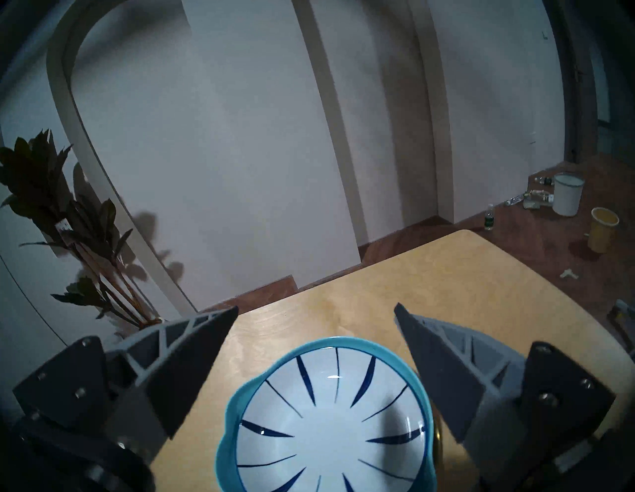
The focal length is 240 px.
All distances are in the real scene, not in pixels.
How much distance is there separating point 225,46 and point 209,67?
125 millimetres

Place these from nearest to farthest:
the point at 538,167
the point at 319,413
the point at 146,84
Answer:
the point at 319,413 < the point at 146,84 < the point at 538,167

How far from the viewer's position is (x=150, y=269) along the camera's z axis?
1418 millimetres

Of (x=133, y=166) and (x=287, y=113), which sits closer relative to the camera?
(x=287, y=113)

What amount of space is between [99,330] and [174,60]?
1.991 meters

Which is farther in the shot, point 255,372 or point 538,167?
point 538,167

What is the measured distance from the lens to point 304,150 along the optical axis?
4.268 feet

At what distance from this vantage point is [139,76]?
107.6 centimetres

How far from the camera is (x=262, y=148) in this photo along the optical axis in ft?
4.076

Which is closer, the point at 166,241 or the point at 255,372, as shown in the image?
the point at 255,372

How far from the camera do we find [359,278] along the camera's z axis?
467 millimetres

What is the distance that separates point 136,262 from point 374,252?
1589 mm

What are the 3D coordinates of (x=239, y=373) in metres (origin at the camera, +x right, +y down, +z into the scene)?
(-0.117, 0.200, 0.365)

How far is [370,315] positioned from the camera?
38.7 cm

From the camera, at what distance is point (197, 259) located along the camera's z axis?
1637 mm

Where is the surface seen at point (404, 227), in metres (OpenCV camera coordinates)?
(0.738, -0.158, 1.955)

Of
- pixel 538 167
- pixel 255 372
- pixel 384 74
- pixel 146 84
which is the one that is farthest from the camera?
pixel 538 167

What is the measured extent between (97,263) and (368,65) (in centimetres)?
195.3

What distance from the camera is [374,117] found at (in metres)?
1.504

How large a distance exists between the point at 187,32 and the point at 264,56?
484 mm

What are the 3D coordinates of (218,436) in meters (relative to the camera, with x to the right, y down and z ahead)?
(-0.128, 0.255, 0.285)

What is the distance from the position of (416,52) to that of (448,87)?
0.326m

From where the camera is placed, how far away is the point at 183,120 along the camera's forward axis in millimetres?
1248
